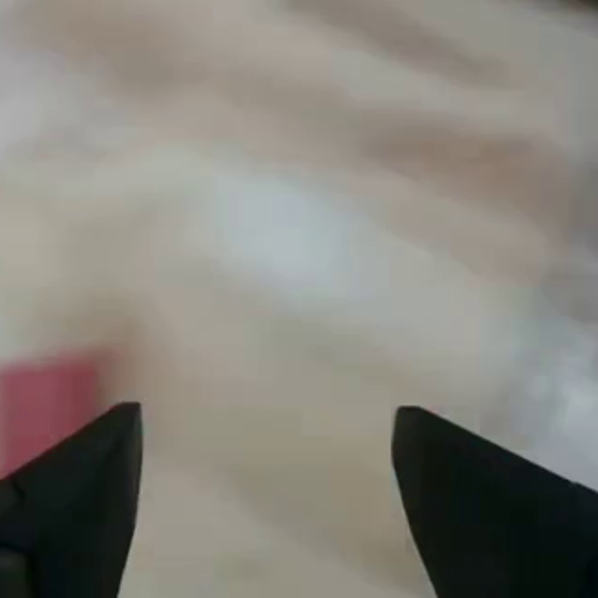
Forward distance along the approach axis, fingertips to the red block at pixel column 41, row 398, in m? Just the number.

0.118

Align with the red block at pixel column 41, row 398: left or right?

left

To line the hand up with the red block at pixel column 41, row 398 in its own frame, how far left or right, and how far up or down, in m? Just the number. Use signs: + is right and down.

(-0.080, 0.054)

